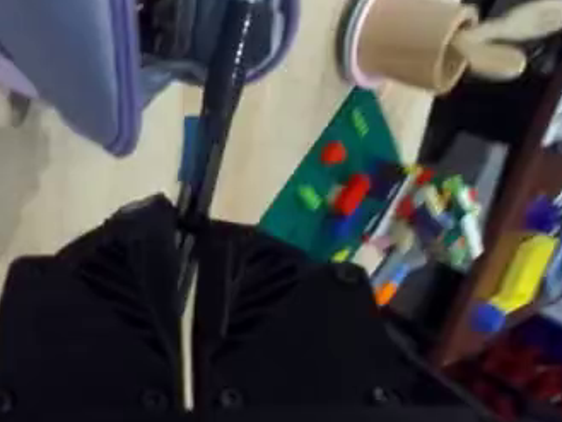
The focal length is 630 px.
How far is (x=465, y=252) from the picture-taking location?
0.50m

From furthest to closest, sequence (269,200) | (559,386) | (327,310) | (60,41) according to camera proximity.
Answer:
1. (559,386)
2. (269,200)
3. (60,41)
4. (327,310)

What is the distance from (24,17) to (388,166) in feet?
1.27

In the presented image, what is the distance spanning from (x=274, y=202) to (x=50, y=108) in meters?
0.21

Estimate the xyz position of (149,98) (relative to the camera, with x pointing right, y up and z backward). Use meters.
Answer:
(-0.056, 0.048, -0.258)

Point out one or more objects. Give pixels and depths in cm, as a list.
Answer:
- dark blue-black pen (219, 76): 18.3 cm
- lilac pencil pouch (33, 7): 18.4 cm

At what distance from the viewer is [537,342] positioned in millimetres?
2811

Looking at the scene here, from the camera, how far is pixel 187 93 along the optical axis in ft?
1.14

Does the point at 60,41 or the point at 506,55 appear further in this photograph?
the point at 506,55

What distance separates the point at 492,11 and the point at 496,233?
1.57 m

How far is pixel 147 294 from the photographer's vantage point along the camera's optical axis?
0.14 m

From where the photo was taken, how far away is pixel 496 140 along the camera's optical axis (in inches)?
56.75

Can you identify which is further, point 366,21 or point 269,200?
point 269,200

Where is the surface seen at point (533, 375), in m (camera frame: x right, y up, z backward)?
(0.995, -0.654, -2.727)

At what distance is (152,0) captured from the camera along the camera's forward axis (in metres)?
0.26

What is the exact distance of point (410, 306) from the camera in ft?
11.01

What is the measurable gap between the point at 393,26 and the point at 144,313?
0.33 metres

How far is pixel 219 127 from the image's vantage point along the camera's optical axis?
0.18 meters
